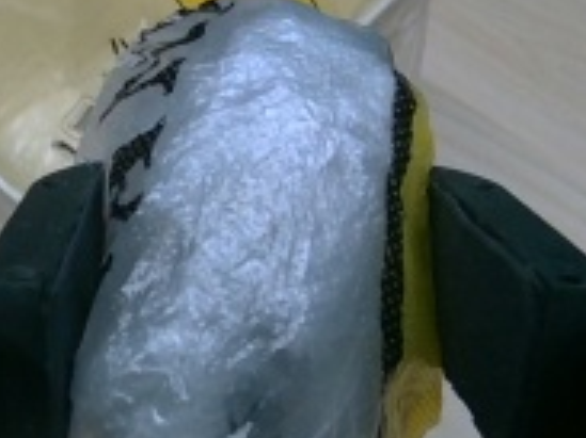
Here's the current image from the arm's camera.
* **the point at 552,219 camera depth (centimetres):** 33.3
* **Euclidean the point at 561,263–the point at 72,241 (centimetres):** 5.2
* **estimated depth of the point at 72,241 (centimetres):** 7.5
